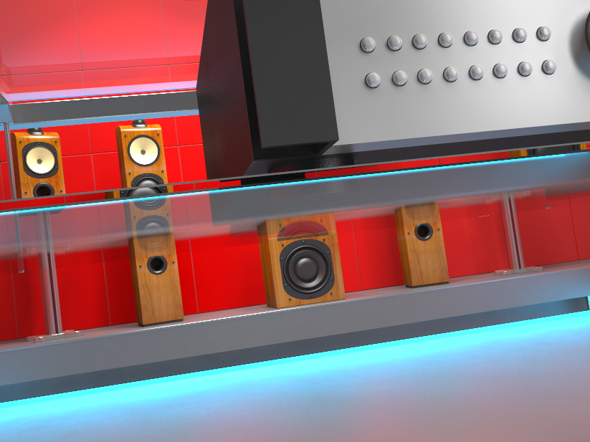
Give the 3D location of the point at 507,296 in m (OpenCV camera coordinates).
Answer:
(1.07, 0.39, 3.23)

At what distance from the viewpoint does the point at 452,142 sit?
1.17 feet

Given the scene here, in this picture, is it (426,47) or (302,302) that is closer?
(426,47)

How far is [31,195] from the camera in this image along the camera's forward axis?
3.05 m

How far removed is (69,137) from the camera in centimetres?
366

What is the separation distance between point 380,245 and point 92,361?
189 centimetres

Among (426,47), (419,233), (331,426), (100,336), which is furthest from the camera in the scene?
(419,233)

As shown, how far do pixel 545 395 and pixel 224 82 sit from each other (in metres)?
1.64

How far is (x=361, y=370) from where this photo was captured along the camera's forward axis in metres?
2.55

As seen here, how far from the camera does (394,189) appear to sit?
367 mm

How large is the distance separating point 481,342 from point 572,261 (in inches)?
63.6

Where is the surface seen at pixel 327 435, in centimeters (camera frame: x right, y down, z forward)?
(8, 55, 163)

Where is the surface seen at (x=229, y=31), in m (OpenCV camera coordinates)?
(-0.04, -0.11, 0.37)

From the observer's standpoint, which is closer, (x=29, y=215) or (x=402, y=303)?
(x=29, y=215)

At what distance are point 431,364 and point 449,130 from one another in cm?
227

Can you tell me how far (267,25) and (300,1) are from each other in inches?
0.8

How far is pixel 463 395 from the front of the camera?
1.89 m

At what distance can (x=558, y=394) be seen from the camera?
176cm

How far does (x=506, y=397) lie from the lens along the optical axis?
1793 mm

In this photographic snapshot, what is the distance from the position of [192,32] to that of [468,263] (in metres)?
3.66

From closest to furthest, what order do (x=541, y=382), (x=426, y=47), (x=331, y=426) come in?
(x=426, y=47)
(x=331, y=426)
(x=541, y=382)

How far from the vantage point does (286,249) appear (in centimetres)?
322

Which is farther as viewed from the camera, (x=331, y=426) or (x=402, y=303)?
(x=402, y=303)
